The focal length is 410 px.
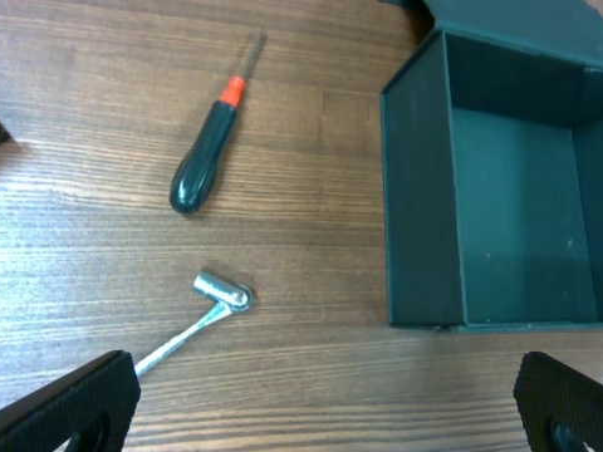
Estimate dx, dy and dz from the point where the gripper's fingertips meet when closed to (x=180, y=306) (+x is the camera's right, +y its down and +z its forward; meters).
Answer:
(-0.077, 0.014, 0.151)

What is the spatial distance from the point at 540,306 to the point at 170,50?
0.335m

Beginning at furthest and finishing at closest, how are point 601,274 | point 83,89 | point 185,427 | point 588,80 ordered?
point 601,274, point 588,80, point 83,89, point 185,427

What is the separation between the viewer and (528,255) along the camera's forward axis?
318mm

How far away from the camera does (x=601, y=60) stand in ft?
0.895

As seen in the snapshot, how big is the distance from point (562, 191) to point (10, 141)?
1.337 ft

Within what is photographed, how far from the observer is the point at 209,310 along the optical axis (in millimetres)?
250

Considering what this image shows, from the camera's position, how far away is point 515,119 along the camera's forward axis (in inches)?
13.46

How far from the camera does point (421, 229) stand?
24.7cm

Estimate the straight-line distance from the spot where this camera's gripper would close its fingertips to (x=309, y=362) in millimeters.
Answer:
172

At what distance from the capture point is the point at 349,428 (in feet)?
0.839

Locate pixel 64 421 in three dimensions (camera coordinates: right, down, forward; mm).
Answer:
(-41, 34, 73)

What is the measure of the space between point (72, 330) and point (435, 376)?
0.229m

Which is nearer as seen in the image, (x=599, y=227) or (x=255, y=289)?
(x=255, y=289)

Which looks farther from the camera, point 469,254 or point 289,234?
point 469,254

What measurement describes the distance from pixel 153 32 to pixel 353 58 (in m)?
0.144

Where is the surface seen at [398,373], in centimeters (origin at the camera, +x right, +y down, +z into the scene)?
(6.6, 10.0, 27.2)

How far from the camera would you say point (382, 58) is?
0.323 m

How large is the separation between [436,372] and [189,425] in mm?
165

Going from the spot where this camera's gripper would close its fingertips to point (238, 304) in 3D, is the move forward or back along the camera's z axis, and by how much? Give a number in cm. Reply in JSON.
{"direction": "forward", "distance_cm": 14.6}

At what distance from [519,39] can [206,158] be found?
0.216 meters

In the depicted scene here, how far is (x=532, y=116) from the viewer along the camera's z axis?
33.6cm

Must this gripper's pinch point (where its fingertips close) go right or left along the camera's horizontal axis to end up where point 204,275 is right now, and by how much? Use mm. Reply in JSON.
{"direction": "left", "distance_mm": 62}

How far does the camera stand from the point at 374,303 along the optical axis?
27.8 centimetres

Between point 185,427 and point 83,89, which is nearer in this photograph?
point 185,427

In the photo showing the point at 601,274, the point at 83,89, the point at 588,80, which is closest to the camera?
the point at 83,89

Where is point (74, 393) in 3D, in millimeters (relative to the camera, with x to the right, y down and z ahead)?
(-41, 30, 76)
